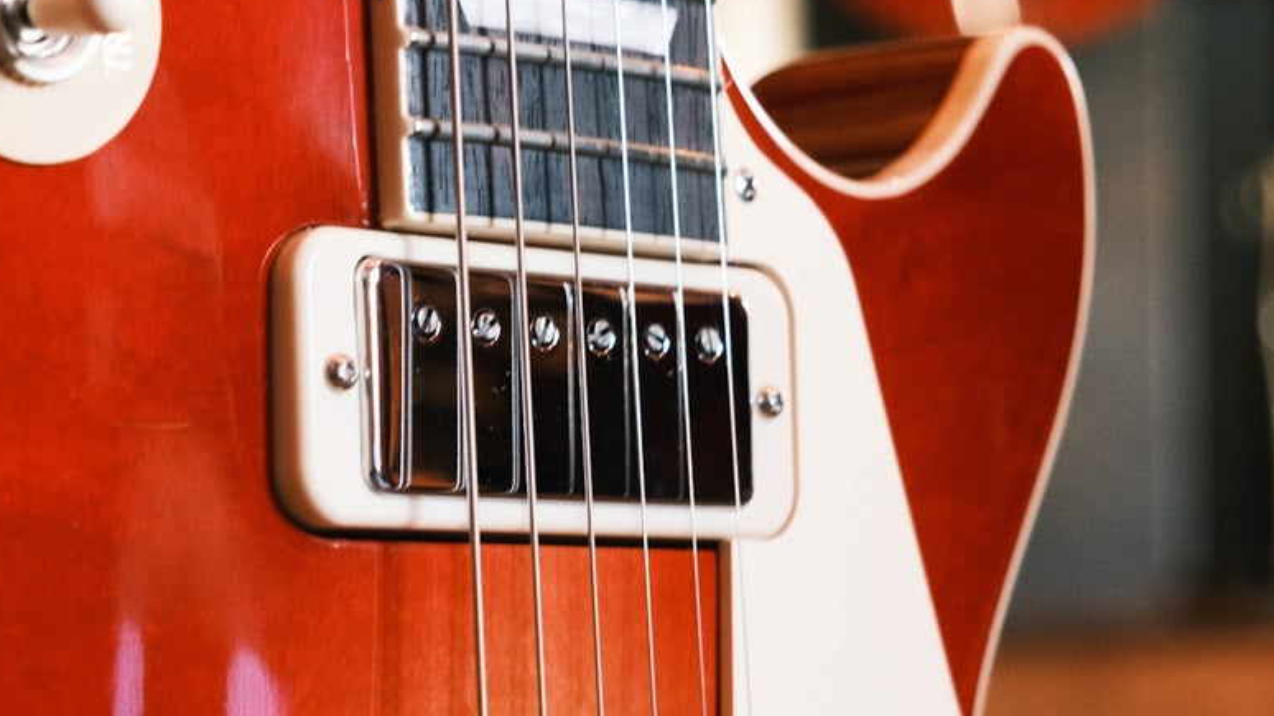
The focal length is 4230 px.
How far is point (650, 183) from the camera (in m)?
0.656
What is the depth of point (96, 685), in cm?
58.1
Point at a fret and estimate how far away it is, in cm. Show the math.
Pixel: (555, 56)
Opposite edges: (402, 35), (711, 78)
Size in the image = sqrt((711 - 402)^2 + (78 - 35)^2) = 312 px
Real size: about 4.7 cm
Depth = focal length * real size / size in the image = 4230 * 4.7 / 312 = 63.7 cm
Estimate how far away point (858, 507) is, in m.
0.696
